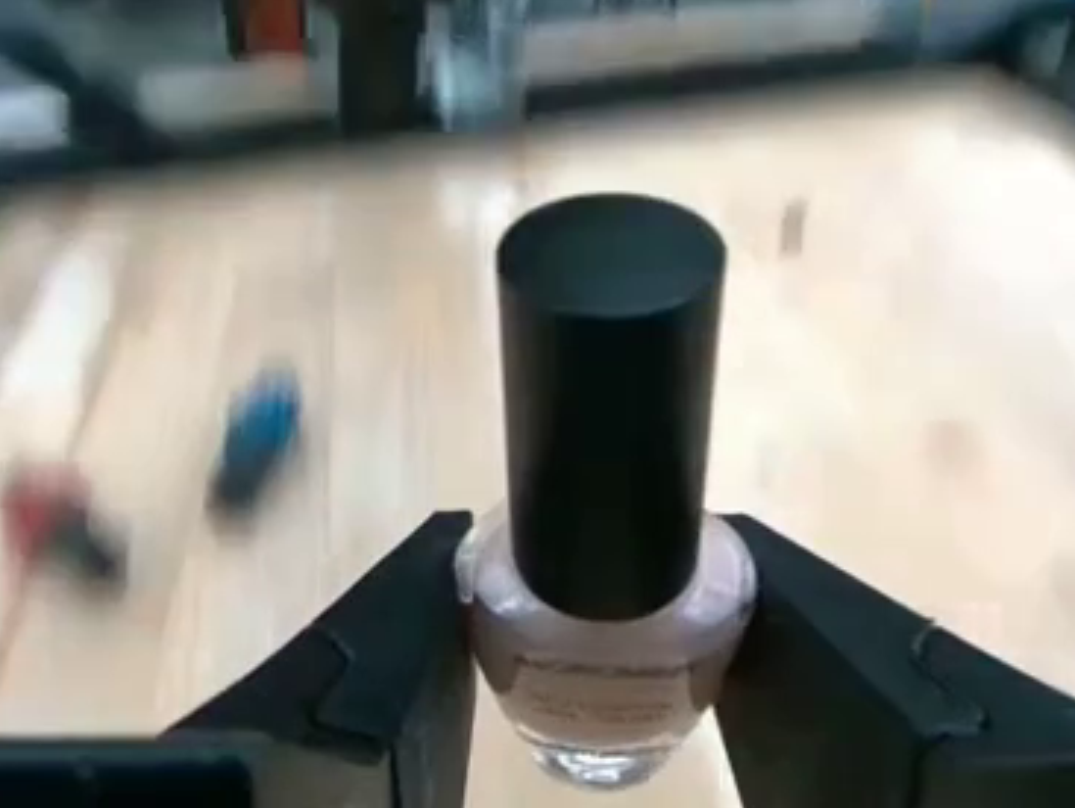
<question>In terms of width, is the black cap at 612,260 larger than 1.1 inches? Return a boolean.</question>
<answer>False</answer>
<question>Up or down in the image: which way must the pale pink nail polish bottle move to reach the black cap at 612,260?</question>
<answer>up</answer>
